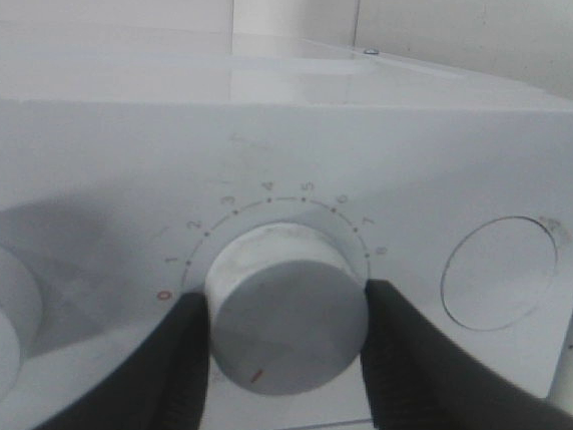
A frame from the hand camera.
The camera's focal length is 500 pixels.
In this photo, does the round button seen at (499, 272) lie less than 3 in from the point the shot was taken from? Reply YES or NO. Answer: NO
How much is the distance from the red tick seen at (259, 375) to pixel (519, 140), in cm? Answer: 8.5 cm
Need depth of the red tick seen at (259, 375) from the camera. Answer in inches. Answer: 4.5 in
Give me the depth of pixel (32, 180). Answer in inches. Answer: 4.1 in
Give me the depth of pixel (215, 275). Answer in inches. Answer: 4.5 in
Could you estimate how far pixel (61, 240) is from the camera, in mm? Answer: 109 mm
